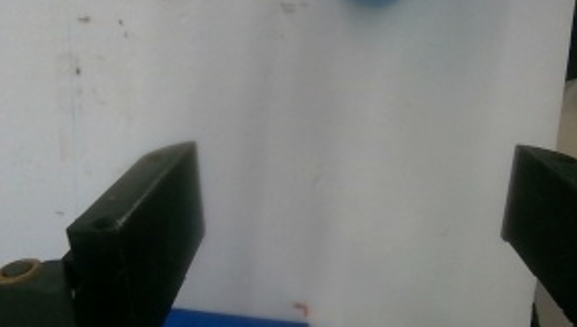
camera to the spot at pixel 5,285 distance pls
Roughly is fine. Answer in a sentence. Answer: Looking through the camera, the spot at pixel 5,285 is about 7 cm away.
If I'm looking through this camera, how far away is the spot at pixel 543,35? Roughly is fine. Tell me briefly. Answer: The spot at pixel 543,35 sits 24 cm from the camera.
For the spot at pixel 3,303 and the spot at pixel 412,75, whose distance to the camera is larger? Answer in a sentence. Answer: Given the spot at pixel 3,303 and the spot at pixel 412,75, the farther one from the lens is the spot at pixel 412,75.
